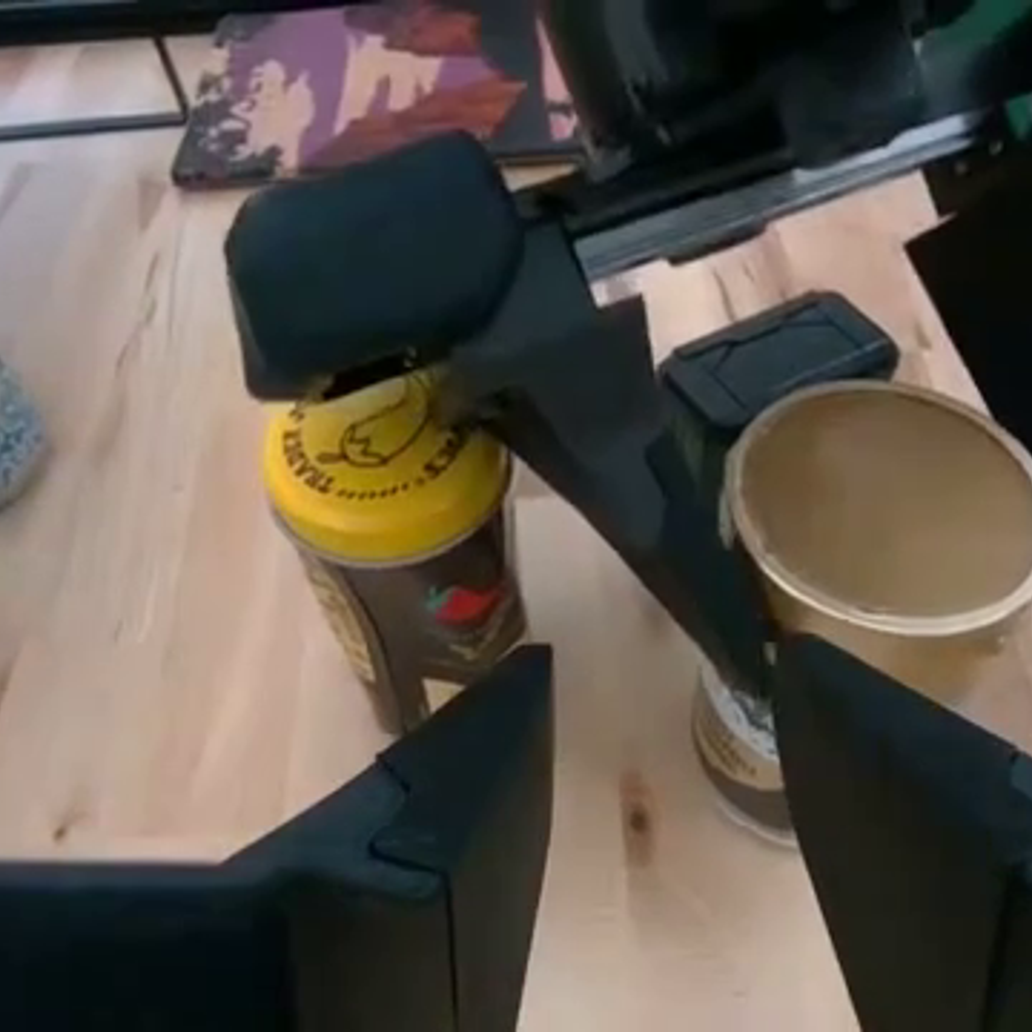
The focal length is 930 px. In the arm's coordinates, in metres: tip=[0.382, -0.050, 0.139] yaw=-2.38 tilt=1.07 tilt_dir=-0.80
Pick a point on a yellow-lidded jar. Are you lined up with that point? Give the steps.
Yellow-lidded jar: pixel (385, 491)
Spot straight below the gripper: (635, 1004)
Offset right in the image ≈ -0.047 m
Offset up in the image ≈ 0.060 m
Image right, in the arm's axes = (cos(yaw), sin(yaw)) = (cos(-2.38), sin(-2.38)) = (-0.724, -0.690)
Image up, in the arm's axes = (-sin(yaw), cos(yaw)) = (0.690, -0.724)
Move = offset right × image right + offset up × image up = -0.047 × (-0.724, -0.690) + 0.060 × (0.690, -0.724) = (0.075, -0.011) m
Target = tip + move = (0.382, -0.050) + (0.075, -0.011) = (0.457, -0.061) m
Length of the move = √(0.075² + (-0.011)²) = 0.076 m
Lined up (within 0.02 m)? 0.076 ≥ 0.02, so no
